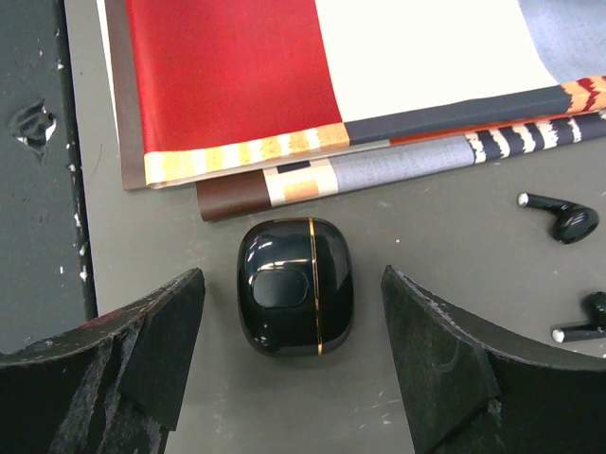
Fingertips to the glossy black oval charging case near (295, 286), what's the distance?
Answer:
0.5 inches
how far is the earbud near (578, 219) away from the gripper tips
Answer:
4.8 inches
